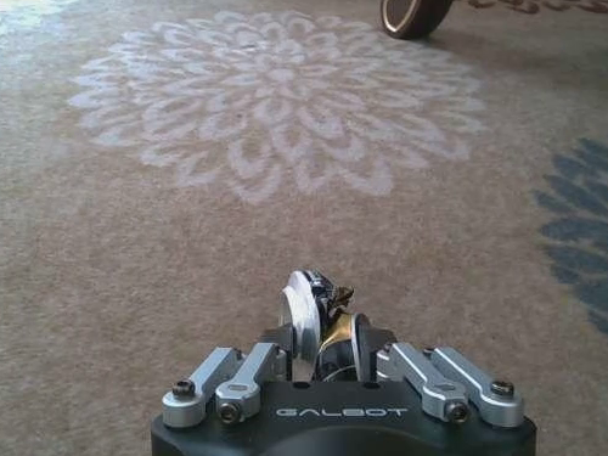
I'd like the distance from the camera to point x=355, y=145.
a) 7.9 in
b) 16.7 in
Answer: b)
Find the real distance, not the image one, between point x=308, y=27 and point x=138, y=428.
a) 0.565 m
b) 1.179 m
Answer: a)
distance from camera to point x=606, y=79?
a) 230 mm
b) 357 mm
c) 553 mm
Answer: c)
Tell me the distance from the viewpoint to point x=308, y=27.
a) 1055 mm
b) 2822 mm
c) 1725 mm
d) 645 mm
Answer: d)
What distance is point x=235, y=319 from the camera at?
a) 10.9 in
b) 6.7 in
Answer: a)
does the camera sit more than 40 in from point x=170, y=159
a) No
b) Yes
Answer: a)
